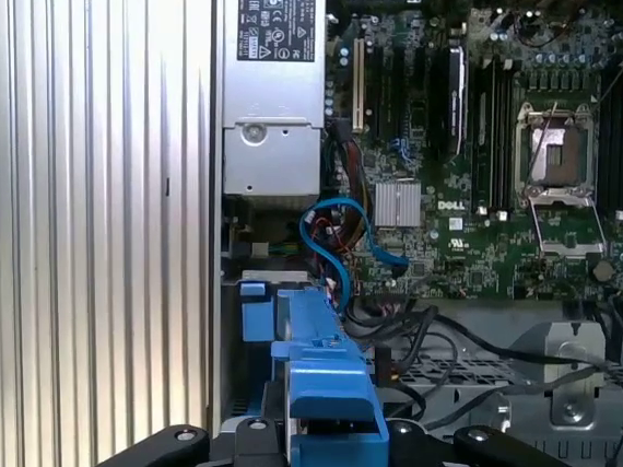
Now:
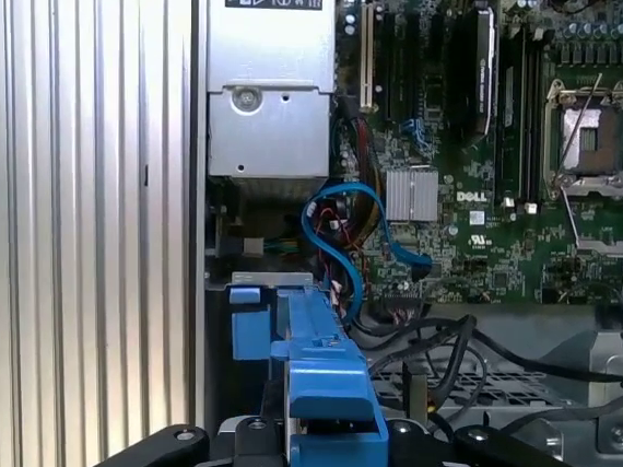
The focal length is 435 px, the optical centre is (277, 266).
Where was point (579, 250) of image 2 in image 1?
[546, 252]
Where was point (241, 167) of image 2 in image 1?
[249, 187]
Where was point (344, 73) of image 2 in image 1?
[340, 98]
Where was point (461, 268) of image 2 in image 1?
[442, 268]
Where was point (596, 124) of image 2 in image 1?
[561, 141]
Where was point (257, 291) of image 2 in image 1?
[262, 286]
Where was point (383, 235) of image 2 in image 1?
[370, 241]
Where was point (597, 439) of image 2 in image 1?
[551, 413]
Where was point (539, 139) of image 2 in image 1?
[509, 155]
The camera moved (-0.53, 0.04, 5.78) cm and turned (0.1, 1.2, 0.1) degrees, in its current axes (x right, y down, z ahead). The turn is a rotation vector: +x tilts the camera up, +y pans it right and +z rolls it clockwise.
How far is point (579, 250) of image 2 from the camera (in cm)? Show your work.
Same point in image 1: (546, 252)
Lens distortion: small
Corrected for the turn = (546, 252) rotated by (-0.1, -1.2, -0.1) degrees = (534, 252)
Parallax in x = 534 - 579 = -45 px
Pixels from centre = 534 - 277 = 257 px
Depth = (focal length * move right - pixels from centre * move ahead) / parallax = (435 * (-0.53) - 257 * 5.78) / (-45) = (-230.55 - 1485.46) / (-45) = -1716.01 / (-45) = 38.1 cm
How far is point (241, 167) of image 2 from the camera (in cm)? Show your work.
Same point in image 1: (249, 187)
Lens distortion: small
Corrected for the turn = (249, 187) rotated by (-0.1, -1.2, -0.1) degrees = (240, 188)
Parallax in y = 188 - 167 = 21 px
Pixels from centre = 188 - 266 = -78 px
Depth = (focal length * move down - pixels from centre * move ahead) / parallax = (435 * 0.04 - (-78) * 5.78) / 21 = (17.4 - (-450.84)) / 21 = 468.24 / 21 = 22.3 cm
